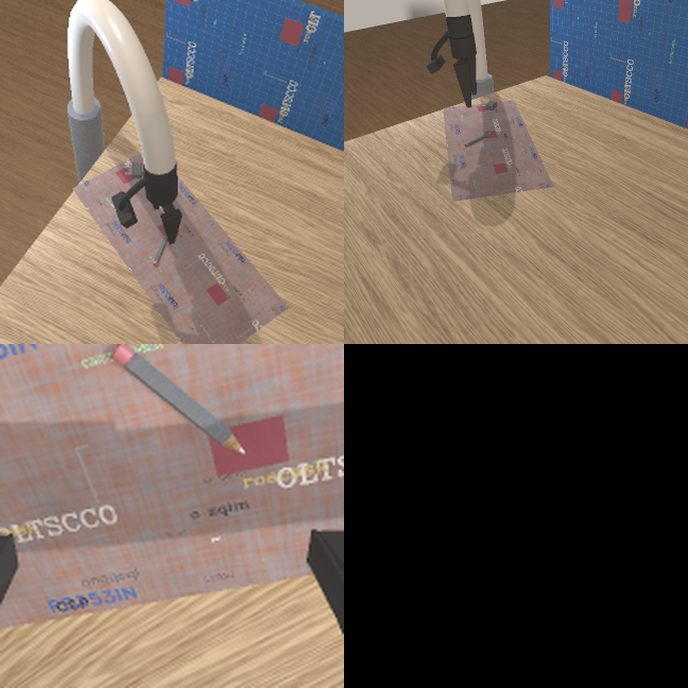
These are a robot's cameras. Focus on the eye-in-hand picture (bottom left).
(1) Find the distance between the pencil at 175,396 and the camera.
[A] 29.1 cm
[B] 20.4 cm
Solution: B
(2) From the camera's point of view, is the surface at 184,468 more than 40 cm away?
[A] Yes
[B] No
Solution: B
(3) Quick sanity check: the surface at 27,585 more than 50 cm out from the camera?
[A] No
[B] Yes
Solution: A
